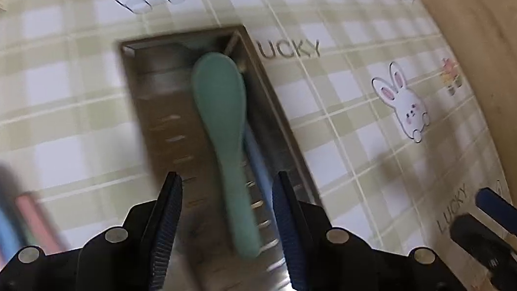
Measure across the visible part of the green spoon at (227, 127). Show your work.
Physical span: about 14.9 cm
Edge pixels: (209, 52), (259, 252)
Span in the image = sqrt((259 - 209)^2 + (252 - 52)^2) = 206 px
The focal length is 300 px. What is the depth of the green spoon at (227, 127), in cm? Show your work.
Distance = focal length * physical span / span in the image = 300 * 14.9 / 206 = 21.7 cm
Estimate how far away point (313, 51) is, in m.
0.29
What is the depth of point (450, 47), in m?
0.42
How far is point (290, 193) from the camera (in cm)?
9.8
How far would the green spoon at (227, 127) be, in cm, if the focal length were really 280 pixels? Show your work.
Distance = focal length * physical span / span in the image = 280 * 14.9 / 206 = 20.3 cm
